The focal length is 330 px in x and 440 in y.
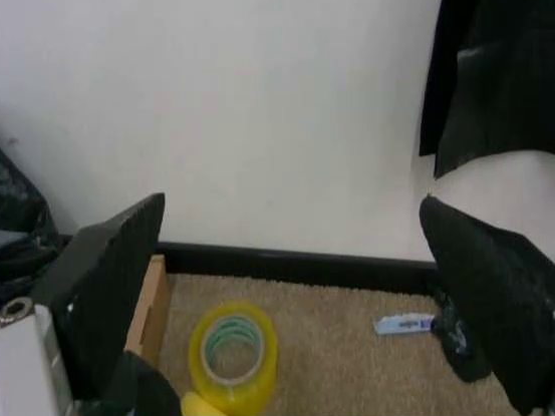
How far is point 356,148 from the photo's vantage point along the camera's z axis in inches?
17.83

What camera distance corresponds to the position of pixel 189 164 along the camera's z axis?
1.587 ft

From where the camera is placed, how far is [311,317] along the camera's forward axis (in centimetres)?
53.7

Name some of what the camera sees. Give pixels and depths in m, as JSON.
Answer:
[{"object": "yellow tape roll", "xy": [234, 354], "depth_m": 0.494}]

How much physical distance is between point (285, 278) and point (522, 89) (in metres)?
0.381

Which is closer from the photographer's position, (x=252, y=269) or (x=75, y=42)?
(x=75, y=42)

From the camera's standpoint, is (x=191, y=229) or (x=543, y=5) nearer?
(x=543, y=5)

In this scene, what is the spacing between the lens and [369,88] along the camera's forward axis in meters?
0.414

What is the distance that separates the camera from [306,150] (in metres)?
0.460

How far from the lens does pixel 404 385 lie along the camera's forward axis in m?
0.471

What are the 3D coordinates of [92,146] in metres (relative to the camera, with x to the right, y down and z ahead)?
(-0.279, -0.069, 0.480)

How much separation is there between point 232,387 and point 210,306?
149 mm

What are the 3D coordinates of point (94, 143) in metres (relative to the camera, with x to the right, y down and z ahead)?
(-0.275, -0.072, 0.477)

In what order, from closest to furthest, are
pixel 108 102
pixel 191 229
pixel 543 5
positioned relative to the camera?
pixel 543 5 → pixel 108 102 → pixel 191 229

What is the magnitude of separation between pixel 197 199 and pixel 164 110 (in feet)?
0.386

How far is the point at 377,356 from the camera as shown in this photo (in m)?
0.496

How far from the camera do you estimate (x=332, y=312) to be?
21.36 inches

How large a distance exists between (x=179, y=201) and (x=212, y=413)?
241 millimetres
